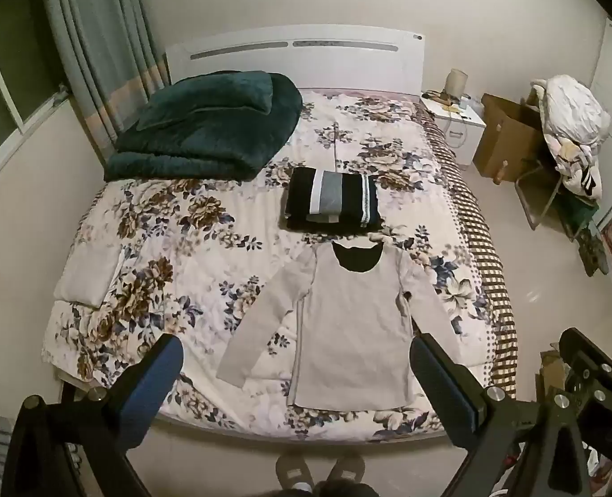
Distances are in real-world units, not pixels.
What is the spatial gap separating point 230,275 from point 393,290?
1.659 feet

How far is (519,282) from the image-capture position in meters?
1.343

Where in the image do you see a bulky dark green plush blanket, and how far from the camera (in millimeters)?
(209, 124), 1067 millimeters

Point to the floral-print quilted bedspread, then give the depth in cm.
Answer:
(187, 238), 91.5 cm

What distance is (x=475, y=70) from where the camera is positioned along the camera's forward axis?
4.833ft

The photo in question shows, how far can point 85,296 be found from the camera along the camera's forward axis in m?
0.719

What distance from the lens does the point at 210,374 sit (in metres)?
0.661

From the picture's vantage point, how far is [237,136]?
1037 millimetres

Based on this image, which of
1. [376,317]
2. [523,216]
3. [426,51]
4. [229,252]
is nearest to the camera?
[376,317]

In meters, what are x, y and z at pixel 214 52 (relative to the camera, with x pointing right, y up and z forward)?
(-0.640, 1.412, 1.510)

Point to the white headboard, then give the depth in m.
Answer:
(294, 48), 1.502 m

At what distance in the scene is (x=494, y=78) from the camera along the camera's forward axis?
148.3cm

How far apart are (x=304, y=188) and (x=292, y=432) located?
0.743 m

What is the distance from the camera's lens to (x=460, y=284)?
788 mm

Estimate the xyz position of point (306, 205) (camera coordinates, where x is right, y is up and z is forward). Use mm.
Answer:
(2, 139, 866)

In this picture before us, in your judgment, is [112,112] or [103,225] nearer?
[103,225]

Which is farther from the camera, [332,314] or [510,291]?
[510,291]

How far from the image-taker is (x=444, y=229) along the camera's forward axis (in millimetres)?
916

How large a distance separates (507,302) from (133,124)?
73.46 inches

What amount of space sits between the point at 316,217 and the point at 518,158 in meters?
1.944
